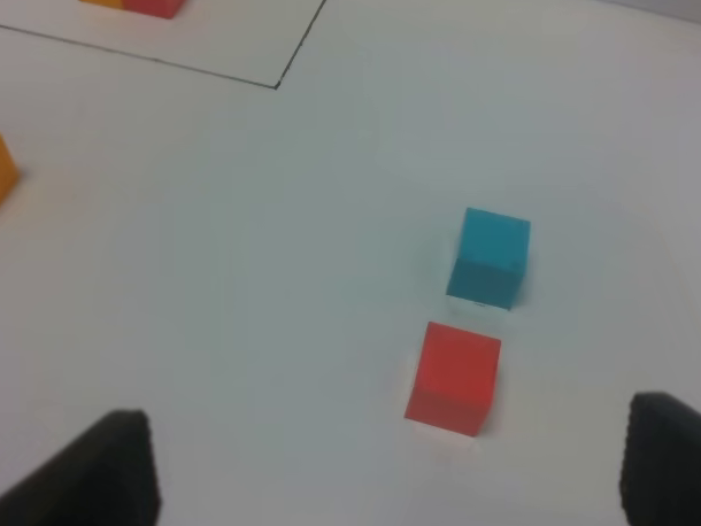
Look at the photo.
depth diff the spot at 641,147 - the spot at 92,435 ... 16.7 in
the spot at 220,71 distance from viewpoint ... 22.0 in
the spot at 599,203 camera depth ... 19.3 in
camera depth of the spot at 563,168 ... 20.2 in
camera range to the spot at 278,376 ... 15.3 in
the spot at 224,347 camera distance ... 15.7 in
